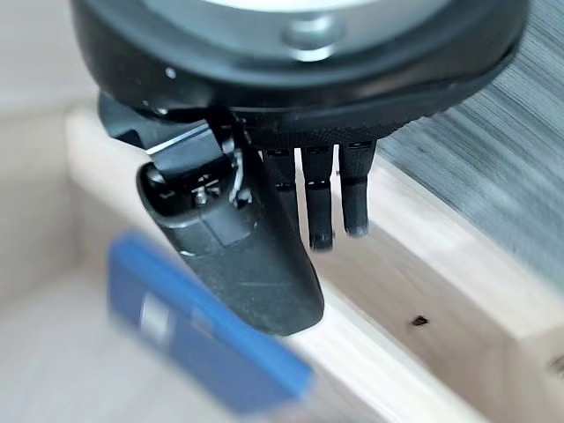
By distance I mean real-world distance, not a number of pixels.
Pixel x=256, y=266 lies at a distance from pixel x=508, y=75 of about 605 mm.
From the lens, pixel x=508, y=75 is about 448 mm away.
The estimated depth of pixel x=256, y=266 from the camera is 67 mm.
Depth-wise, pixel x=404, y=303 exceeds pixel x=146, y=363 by 207 mm.
